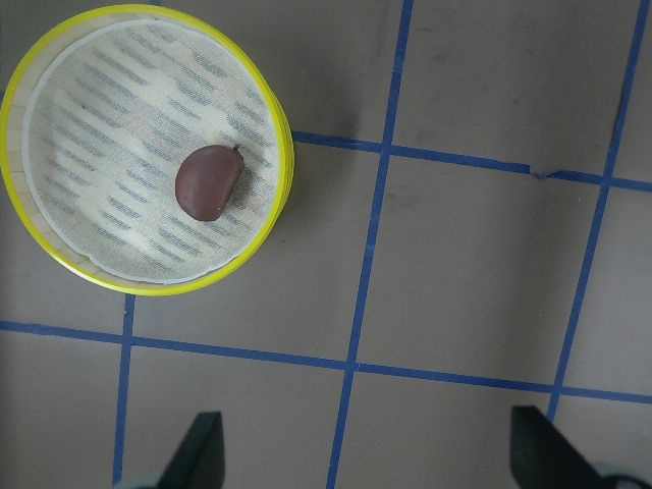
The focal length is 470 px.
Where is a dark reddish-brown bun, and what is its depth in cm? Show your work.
Pixel: (208, 182)
Edge pixels: (187, 214), (224, 146)
Apparent span = sqrt((224 - 187)^2 + (214 - 146)^2) = 77 px
Real span ≈ 6.3 cm
Depth = focal length * real span / apparent span = 470 * 6.3 / 77 = 38.5 cm
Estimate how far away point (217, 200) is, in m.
0.385
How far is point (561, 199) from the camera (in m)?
0.501
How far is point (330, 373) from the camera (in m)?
0.525
